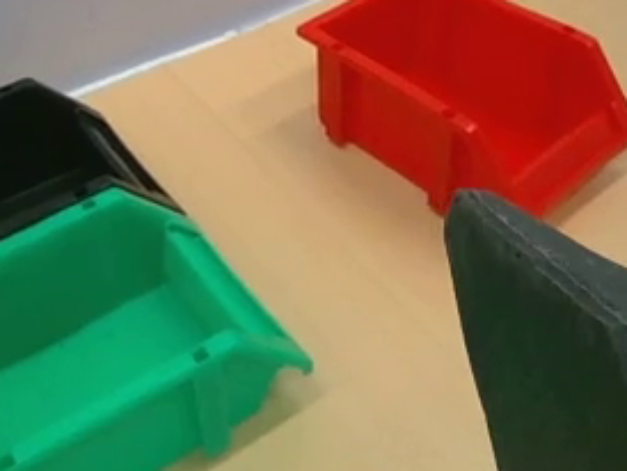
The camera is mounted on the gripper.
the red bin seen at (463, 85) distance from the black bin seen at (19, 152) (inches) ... 12.0
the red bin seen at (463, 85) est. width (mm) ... 133
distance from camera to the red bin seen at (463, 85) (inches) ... 24.6
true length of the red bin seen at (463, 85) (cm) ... 19.7
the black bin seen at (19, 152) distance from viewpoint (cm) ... 56.0
